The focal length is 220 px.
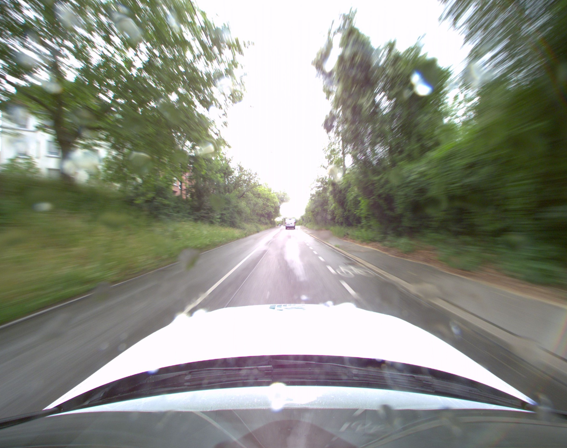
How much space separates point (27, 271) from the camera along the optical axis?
510cm

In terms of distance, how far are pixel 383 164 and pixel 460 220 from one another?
3848mm

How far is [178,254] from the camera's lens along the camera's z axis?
11002mm

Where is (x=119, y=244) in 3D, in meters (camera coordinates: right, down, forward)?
(-6.50, 0.80, 8.80)

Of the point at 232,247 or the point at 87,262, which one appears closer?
the point at 87,262

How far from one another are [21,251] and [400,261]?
10.8 m

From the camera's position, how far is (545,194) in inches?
162

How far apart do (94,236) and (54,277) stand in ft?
10.5

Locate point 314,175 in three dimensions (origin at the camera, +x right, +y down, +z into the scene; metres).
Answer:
(3.89, -5.88, 27.23)

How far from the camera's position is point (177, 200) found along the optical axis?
64.8 feet

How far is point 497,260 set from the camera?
5503 mm

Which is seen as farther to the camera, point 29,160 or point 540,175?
point 29,160

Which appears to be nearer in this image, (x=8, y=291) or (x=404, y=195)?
(x=8, y=291)

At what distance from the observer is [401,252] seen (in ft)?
27.8

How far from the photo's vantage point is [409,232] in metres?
10.1

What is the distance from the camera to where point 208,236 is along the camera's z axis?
55.5ft

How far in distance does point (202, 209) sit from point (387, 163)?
16.8 metres

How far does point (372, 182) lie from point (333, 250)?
12.5 ft

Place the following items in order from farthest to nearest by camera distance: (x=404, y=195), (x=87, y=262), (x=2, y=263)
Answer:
(x=404, y=195), (x=87, y=262), (x=2, y=263)

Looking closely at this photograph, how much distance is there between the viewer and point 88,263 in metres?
6.79

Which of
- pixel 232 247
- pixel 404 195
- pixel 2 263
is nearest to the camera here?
pixel 2 263

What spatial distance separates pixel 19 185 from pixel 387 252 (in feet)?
49.7

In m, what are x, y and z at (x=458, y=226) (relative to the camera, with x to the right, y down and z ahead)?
(6.53, 0.10, 8.22)
